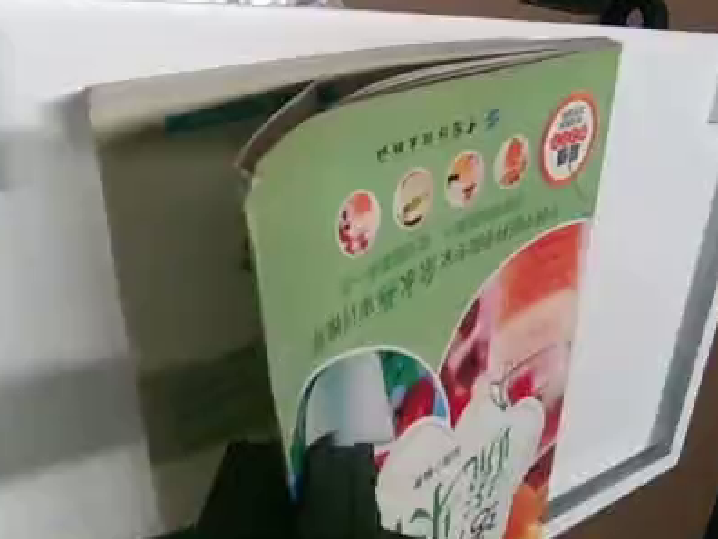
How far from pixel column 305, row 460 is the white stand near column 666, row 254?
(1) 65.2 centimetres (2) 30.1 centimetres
2
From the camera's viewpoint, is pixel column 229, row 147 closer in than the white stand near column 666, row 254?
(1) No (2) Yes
2
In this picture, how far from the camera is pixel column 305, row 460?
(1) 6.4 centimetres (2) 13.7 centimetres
2
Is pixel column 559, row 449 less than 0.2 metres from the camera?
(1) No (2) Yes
1
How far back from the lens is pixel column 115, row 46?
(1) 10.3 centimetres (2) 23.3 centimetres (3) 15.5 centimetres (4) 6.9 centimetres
3
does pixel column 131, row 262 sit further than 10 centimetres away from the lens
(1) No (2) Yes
2
